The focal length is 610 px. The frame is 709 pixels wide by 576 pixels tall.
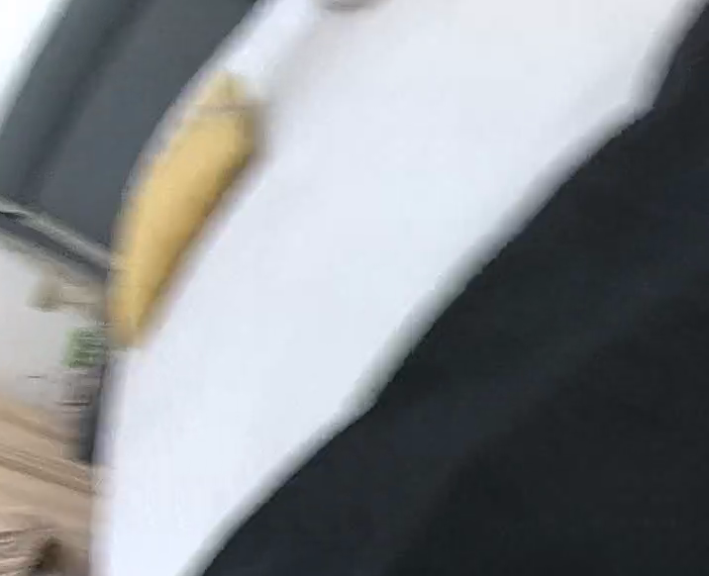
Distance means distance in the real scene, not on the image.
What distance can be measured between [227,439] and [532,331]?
276 mm

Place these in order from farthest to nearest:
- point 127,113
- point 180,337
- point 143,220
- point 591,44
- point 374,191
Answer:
point 127,113, point 143,220, point 180,337, point 374,191, point 591,44

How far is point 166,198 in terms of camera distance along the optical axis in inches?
36.70

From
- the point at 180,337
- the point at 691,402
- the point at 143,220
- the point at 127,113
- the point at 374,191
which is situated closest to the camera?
the point at 691,402

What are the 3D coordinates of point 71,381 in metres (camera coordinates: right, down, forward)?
(-1.003, 0.260, 2.007)

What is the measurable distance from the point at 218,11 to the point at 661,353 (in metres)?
1.77

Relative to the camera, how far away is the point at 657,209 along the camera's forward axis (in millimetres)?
198

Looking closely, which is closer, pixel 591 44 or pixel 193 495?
pixel 591 44

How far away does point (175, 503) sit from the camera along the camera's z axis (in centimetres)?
46.4

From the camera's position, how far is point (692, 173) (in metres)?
0.19

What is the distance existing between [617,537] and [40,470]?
6.456 feet

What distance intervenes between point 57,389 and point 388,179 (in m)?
2.03

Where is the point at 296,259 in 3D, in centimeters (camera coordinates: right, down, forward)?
(-4.5, -2.3, 47.9)

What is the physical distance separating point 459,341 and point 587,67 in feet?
0.55

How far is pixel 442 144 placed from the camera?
379 millimetres

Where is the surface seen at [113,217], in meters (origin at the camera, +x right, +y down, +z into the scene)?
(-0.737, -0.249, 1.795)

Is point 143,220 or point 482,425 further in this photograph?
point 143,220

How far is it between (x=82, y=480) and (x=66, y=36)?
1.34 metres

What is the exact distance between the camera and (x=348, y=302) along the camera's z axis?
1.205 ft

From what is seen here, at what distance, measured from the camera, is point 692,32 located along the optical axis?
22.6cm

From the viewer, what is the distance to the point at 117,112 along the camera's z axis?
1.69m

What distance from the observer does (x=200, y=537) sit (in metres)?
0.39

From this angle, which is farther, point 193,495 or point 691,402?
point 193,495
